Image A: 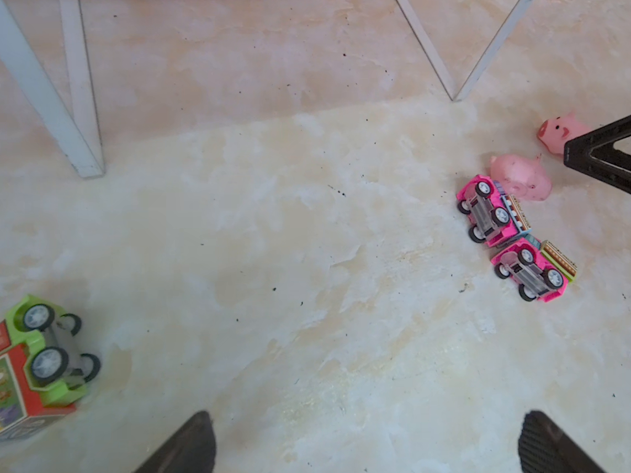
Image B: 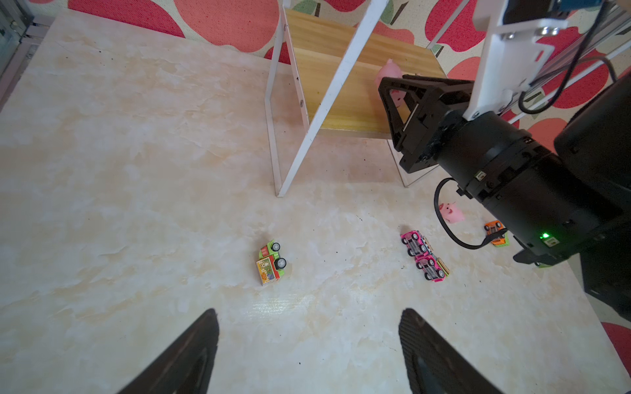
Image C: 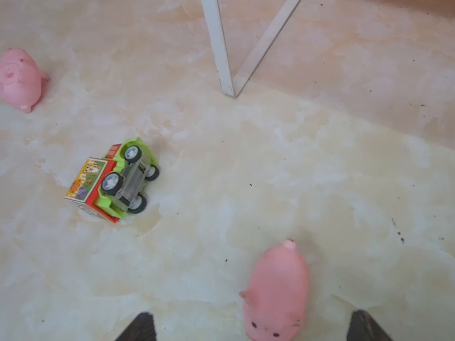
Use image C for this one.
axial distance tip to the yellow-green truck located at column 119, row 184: 89 millimetres
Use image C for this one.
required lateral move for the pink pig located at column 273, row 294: right
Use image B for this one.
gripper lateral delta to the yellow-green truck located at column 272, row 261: left 52 millimetres
